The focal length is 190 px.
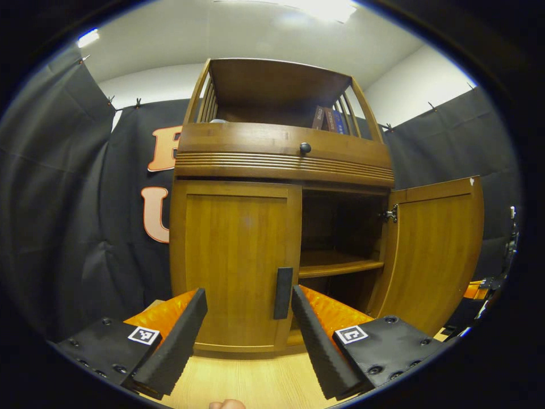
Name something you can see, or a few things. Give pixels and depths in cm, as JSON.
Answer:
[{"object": "drawer knob", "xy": [305, 148], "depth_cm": 37.9}, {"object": "wooden shoe cabinet", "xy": [280, 159], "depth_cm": 38.3}, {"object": "dark vertical handle", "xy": [283, 292], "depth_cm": 33.9}, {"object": "shelf", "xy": [337, 264], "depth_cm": 44.8}]

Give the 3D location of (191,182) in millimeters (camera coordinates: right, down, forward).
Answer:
(-171, -55, 354)

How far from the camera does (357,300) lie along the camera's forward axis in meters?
0.510

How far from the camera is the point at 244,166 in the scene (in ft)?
1.215

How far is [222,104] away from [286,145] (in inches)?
25.32

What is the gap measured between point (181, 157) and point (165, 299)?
0.956 metres

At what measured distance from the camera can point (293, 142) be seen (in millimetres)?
393

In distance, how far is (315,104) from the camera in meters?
0.766

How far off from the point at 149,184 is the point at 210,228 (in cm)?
70.6

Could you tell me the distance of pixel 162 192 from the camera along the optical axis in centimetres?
79.8

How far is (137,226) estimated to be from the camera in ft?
2.527

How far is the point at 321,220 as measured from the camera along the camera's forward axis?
0.743 meters

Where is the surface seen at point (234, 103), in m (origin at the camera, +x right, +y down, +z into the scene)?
(-0.174, -0.587, 0.780)

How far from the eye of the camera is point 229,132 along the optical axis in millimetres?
380

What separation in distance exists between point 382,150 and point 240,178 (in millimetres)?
415

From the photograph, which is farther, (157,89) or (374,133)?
(157,89)

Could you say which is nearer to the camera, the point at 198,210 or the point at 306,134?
the point at 198,210

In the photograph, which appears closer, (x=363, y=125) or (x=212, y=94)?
(x=212, y=94)
